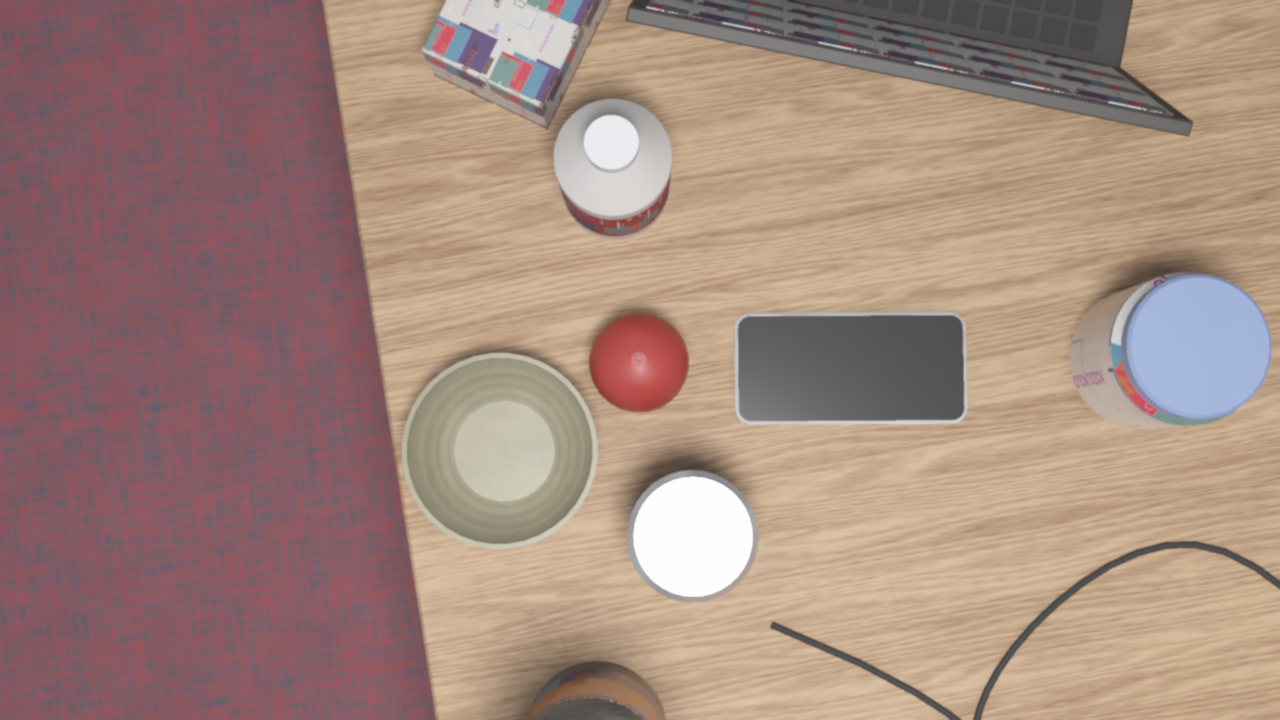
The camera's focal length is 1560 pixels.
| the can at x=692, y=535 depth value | 87.1 cm |
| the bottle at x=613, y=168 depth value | 85.6 cm |
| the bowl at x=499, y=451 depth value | 98.0 cm |
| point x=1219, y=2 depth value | 100.3 cm |
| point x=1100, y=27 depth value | 98.9 cm |
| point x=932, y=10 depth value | 98.9 cm |
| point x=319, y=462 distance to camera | 161.6 cm |
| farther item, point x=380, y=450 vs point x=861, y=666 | point x=380, y=450 |
